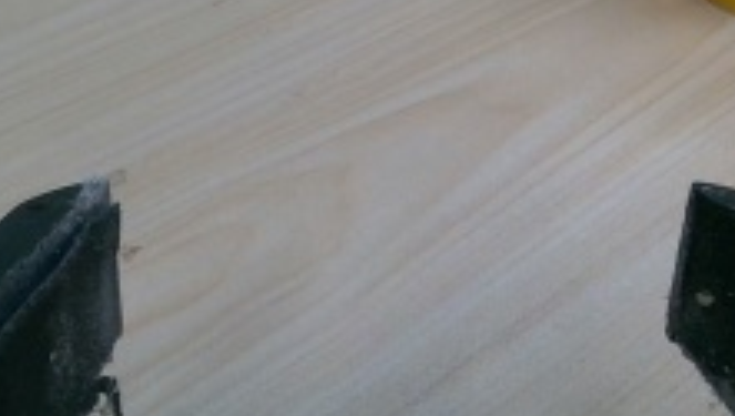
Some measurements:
1. I want to know how far the point at <194, 91> is from the camera.
22.3cm
2. What's the front-to-back distance from the point at <563, 411> to the point at <517, 204>, relative to the camera?
3.3cm
3. Range to the point at <580, 317>?
16.7cm
4. how far between the point at <580, 317> and the point at <194, 91>
13.2cm
5. At what distance from the camera does the point at <680, 164> appear?
19.1cm
